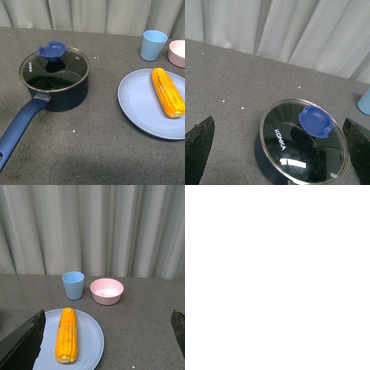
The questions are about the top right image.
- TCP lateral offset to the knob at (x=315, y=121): right: 7.8 cm
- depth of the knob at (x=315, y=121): 25.9 cm
